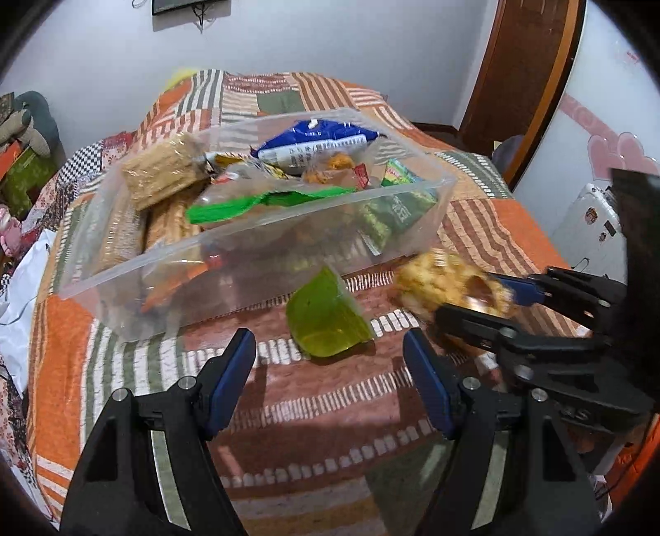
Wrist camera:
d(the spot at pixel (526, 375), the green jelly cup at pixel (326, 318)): 9.8 centimeters
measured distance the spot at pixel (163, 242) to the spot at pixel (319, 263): 10.0 centimeters
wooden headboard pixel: not visible
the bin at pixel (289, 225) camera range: 11.7 centimeters
